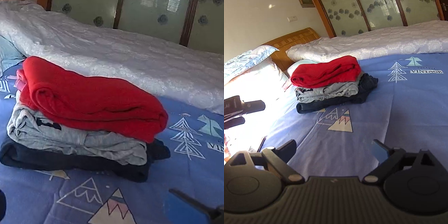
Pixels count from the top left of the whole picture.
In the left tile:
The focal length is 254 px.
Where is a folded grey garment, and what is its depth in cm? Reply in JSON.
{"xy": [75, 139], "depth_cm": 45.7}
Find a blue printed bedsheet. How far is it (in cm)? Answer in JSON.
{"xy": [116, 198], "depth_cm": 45.4}
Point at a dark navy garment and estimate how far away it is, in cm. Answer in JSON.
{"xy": [79, 163], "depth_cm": 48.9}
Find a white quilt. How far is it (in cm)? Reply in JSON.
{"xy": [150, 60], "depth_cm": 114.7}
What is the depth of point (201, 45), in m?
1.96
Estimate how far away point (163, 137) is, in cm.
67.7
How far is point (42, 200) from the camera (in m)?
0.42
